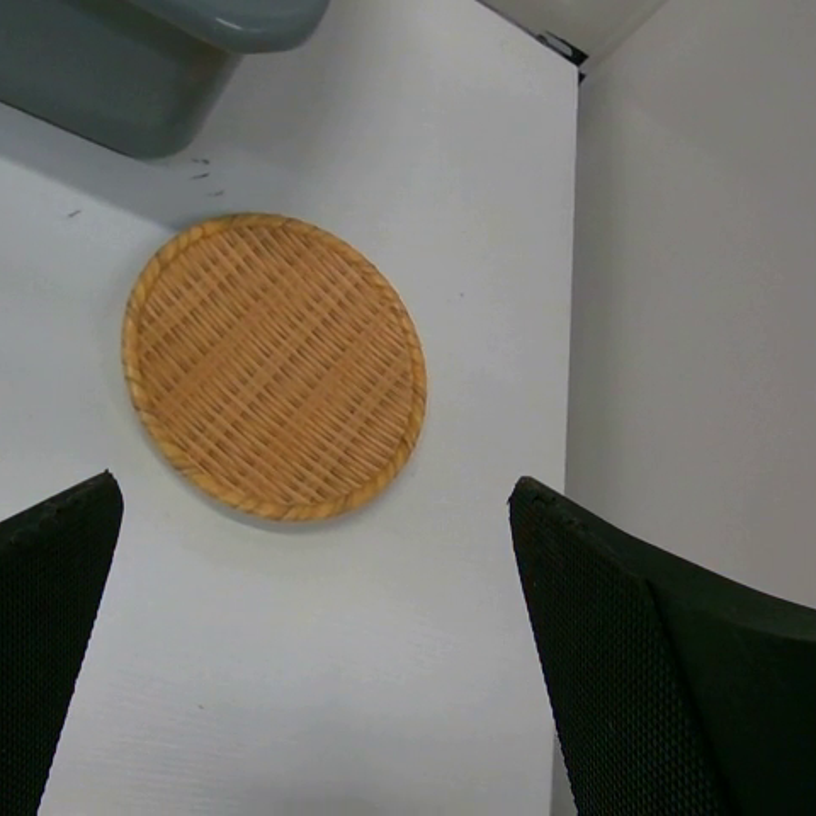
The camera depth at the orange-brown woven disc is 36.8 centimeters.
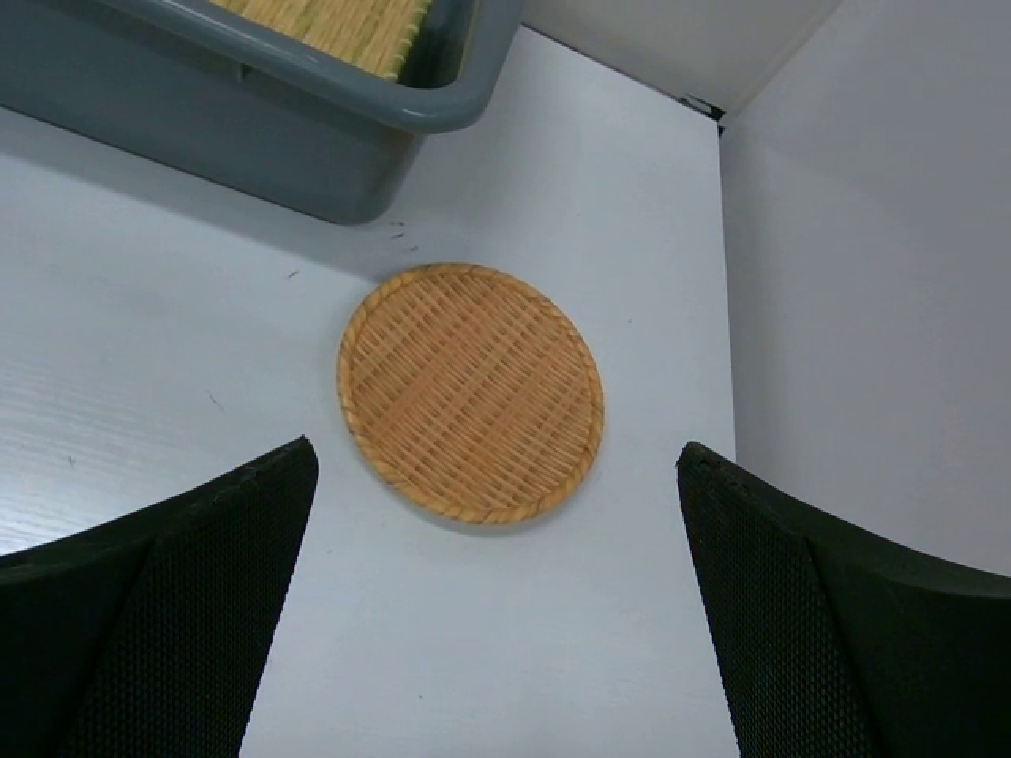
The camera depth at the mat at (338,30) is 46.1 centimeters.
